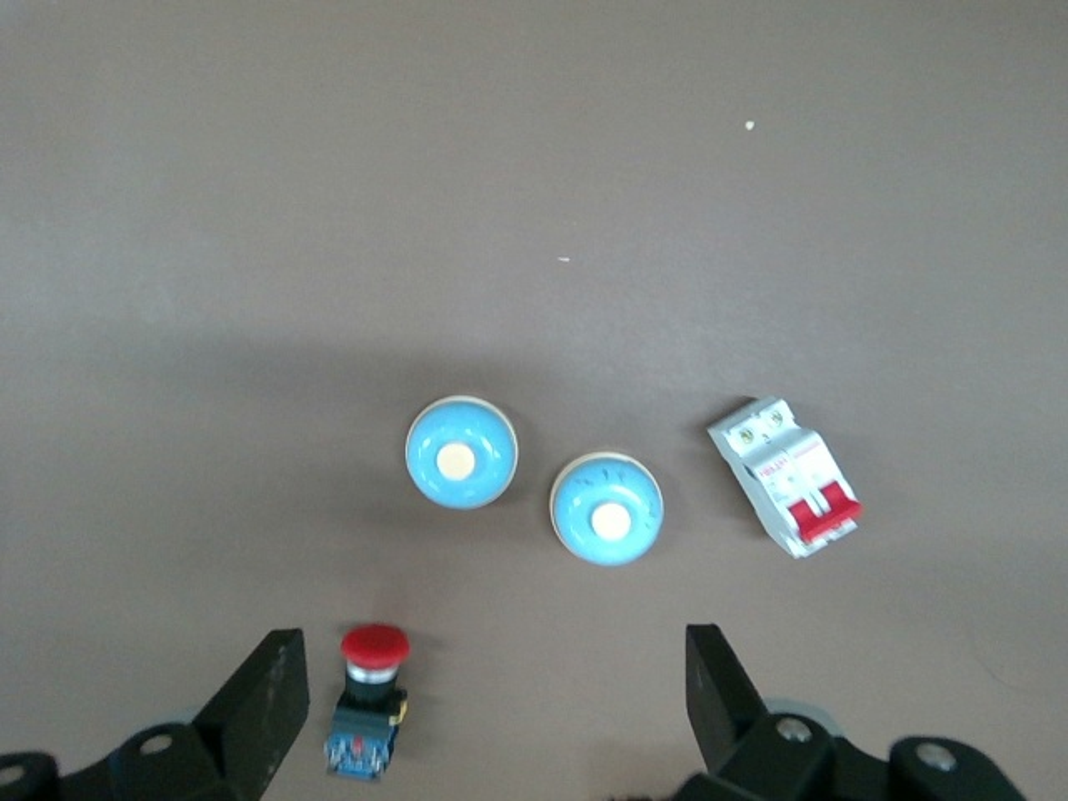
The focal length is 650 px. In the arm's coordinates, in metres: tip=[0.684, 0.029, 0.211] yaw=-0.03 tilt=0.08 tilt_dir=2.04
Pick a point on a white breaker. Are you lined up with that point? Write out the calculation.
White breaker: pixel (803, 499)
Going straight down, the gripper lands at: (530, 489)
Offset right in the picture ≈ 0.134 m
Offset up in the picture ≈ 0.006 m
Picture right, in the arm's axes = (cos(yaw), sin(yaw)) = (cos(-0.03), sin(-0.03)) = (1.000, -0.030)
Picture up, in the arm's axes = (-sin(yaw), cos(yaw)) = (0.030, 1.000)
Move = offset right × picture right + offset up × picture up = 0.134 × (1.000, -0.030) + 0.006 × (0.030, 1.000) = (0.134, 0.002) m
Target = tip + move = (0.684, 0.029) + (0.134, 0.002) = (0.818, 0.031) m
Distance to move = √(0.134² + 0.002²) = 0.134 m
Lined up (within 0.02 m)? 0.134 ≥ 0.02, so no
